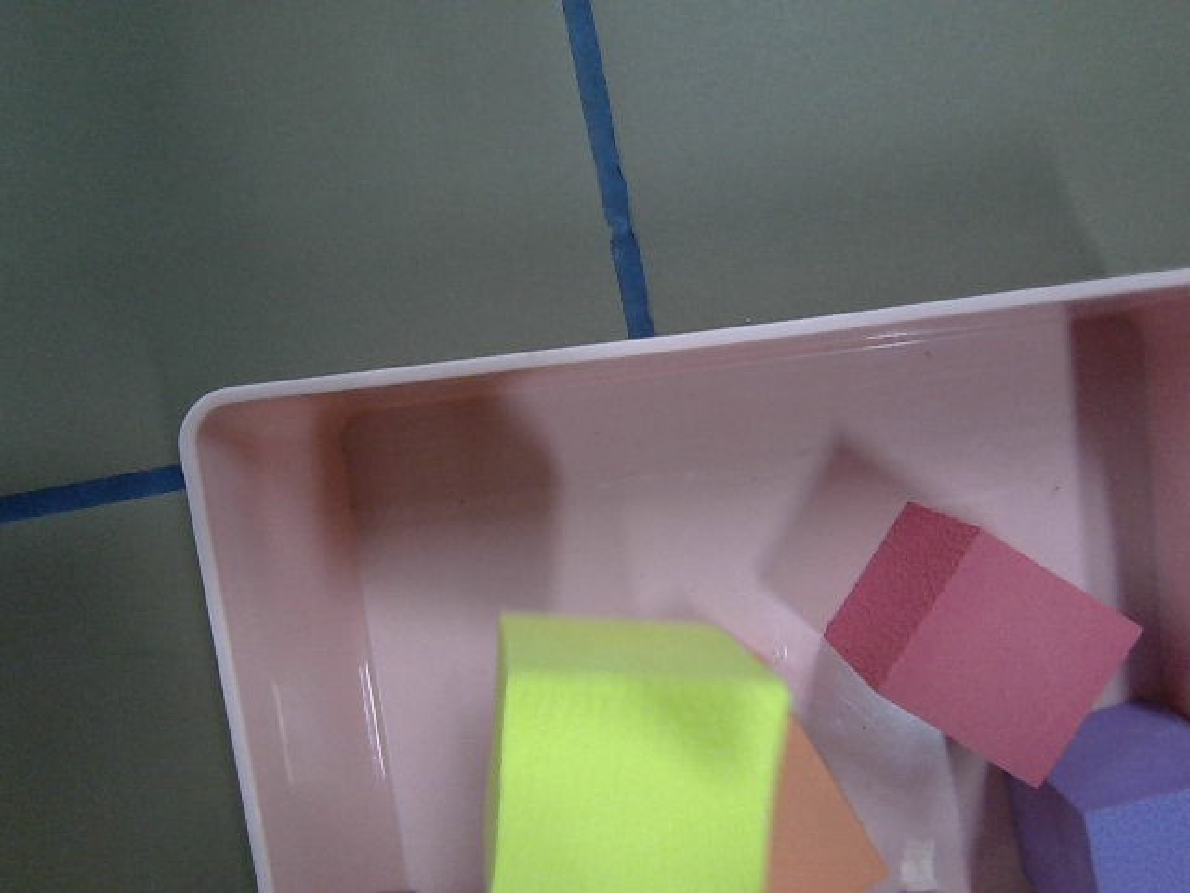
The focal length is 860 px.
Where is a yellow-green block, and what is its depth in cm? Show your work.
Location: (638, 745)
Edge pixels: (494, 753), (778, 766)
Span in the image = √((778 − 494)² + (766 − 753)²) = 284 px
True span ≈ 5.4 cm
Distance from the camera = focal length × true span ÷ span in the image = 860 × 5.4 ÷ 284 = 16.4 cm
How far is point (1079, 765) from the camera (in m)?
0.305
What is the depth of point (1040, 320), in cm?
32.2
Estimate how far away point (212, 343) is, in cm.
32.1
